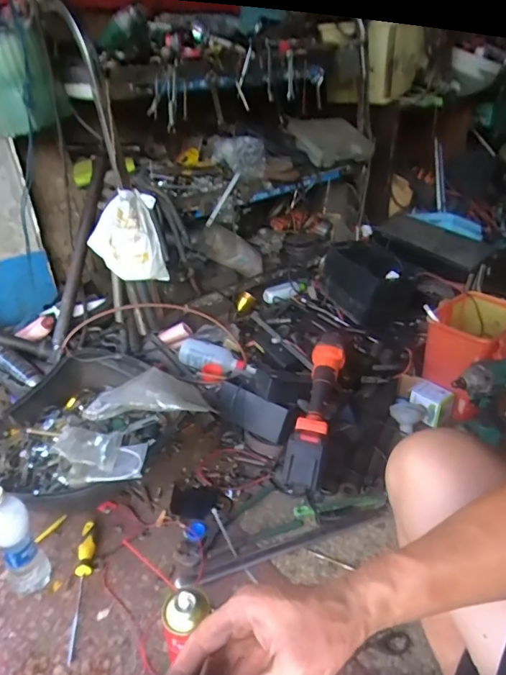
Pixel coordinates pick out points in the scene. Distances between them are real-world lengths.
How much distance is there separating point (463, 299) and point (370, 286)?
0.758ft

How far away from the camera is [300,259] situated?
1.631 meters

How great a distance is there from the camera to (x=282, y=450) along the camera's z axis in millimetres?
1027

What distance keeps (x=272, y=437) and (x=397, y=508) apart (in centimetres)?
56.7

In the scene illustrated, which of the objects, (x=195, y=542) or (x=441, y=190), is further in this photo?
(x=441, y=190)

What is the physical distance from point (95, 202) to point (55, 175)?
27.2cm

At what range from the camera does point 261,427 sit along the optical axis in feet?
3.412

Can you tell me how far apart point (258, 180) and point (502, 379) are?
2.778 feet

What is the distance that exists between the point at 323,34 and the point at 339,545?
1521mm

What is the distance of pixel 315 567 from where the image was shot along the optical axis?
0.807 metres

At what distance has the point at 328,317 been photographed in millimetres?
1321

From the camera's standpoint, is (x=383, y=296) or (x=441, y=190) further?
(x=441, y=190)

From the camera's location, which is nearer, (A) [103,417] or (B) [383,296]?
(A) [103,417]

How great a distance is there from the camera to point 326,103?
5.817 feet

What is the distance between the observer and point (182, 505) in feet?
3.069

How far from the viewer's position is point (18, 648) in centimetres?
71.8

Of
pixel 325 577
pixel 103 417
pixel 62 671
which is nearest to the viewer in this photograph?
pixel 62 671

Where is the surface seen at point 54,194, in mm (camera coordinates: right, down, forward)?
(-630, -454, 1456)

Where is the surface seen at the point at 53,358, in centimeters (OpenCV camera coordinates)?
(-53.8, 5.7, 123.5)

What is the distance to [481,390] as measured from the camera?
885 mm

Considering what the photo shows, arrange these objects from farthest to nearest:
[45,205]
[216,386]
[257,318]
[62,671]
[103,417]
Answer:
[45,205] → [257,318] → [216,386] → [103,417] → [62,671]

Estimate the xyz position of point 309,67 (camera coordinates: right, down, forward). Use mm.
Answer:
(155, -740, 1254)

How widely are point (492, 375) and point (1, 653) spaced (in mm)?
959
